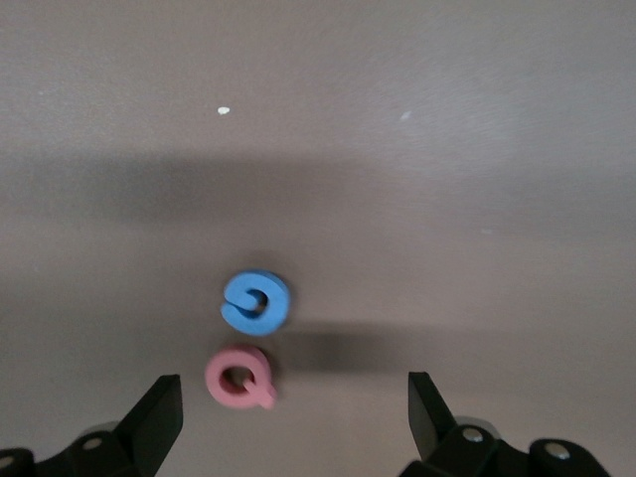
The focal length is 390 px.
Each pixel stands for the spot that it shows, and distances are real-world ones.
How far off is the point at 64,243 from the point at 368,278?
0.493ft

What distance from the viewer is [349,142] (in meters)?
0.174

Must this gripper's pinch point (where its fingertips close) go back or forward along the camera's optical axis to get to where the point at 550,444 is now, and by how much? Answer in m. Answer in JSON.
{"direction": "back", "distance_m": 0.067}

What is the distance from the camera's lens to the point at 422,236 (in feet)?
0.600

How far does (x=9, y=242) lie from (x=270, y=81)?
151 millimetres

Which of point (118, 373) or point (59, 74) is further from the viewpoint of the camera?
point (118, 373)

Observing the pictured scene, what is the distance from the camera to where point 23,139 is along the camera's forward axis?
177 millimetres

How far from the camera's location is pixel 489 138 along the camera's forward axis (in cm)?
17.3

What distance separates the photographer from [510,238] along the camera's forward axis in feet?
0.598

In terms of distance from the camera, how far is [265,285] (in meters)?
0.183

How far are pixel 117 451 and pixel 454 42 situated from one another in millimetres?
191

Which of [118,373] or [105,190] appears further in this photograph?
[118,373]

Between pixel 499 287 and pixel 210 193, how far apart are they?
0.147 meters

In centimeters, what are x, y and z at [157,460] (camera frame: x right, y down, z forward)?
(-5.4, 7.3, 12.5)

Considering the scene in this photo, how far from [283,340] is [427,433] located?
9.3 centimetres

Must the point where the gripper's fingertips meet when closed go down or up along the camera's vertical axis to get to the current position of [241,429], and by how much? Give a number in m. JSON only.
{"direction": "down", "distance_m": 0.044}

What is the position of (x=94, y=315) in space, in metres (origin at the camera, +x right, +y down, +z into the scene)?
(-0.115, 0.039, 0.195)

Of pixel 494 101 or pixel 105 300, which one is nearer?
pixel 494 101

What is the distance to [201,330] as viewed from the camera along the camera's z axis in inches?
7.72

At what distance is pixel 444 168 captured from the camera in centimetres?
17.6

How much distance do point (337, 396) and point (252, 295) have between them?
72mm

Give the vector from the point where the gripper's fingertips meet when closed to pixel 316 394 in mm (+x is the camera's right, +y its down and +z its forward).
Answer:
(9, 22, 39)

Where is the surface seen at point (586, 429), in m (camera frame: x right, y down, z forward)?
(0.143, 0.102, 0.204)

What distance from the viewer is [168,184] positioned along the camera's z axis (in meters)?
0.180

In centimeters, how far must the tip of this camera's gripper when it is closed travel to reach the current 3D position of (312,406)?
5.0
